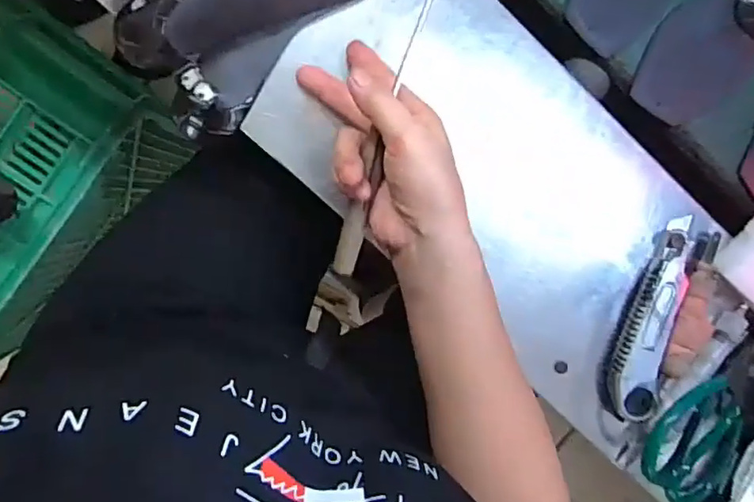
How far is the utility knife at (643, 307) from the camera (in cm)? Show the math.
Edges: (674, 218), (621, 422)
Real span across the view: about 16.8 cm
Apparent span = sqrt((674 - 621)^2 + (422 - 218)^2) = 211 px
Focal length: about 580 px
Distance from the camera = focal length * real span / apparent span = 580 * 16.8 / 211 = 46.2 cm
